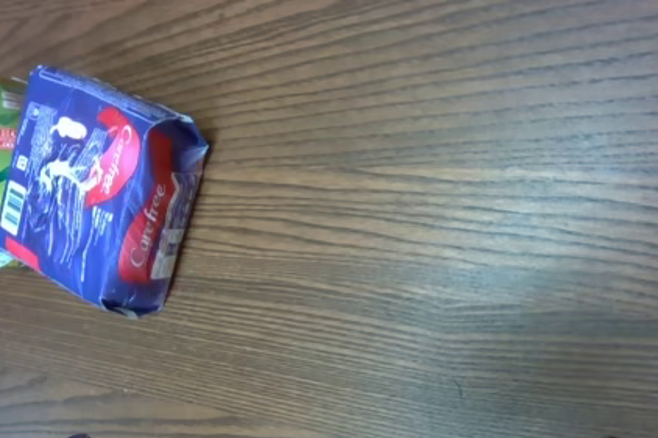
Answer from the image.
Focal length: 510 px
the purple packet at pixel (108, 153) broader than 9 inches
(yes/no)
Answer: No.
